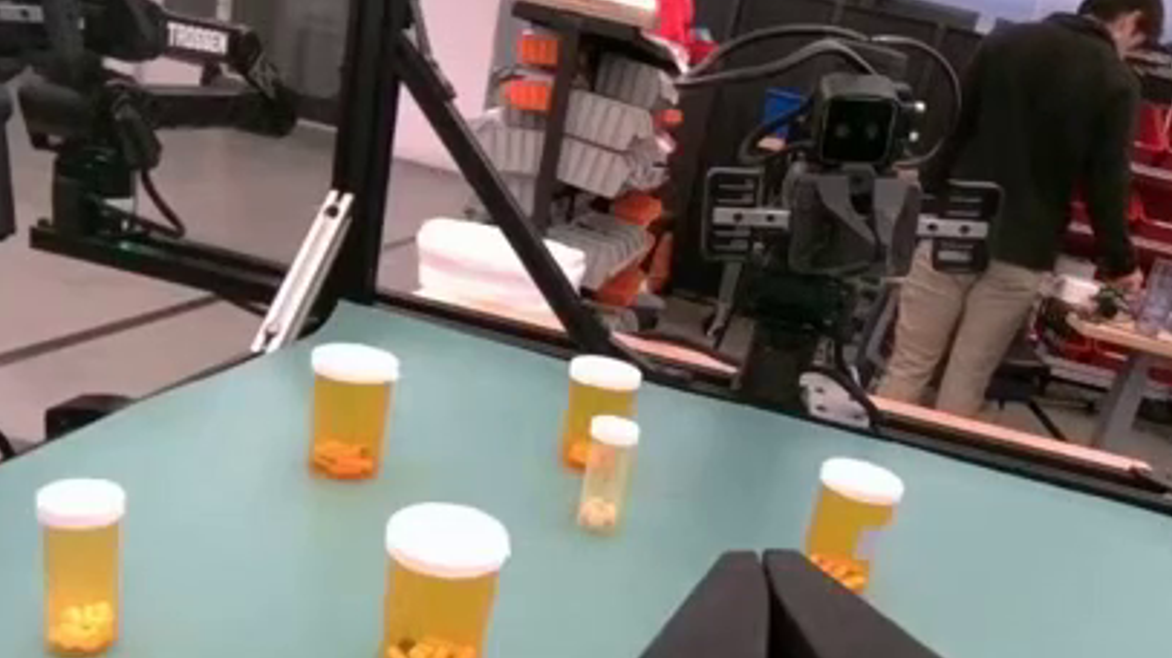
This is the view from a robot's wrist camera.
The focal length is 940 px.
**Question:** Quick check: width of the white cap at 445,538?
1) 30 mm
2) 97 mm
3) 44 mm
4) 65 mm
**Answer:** 3) 44 mm

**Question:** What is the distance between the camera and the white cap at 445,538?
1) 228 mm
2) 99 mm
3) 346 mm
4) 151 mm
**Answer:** 3) 346 mm

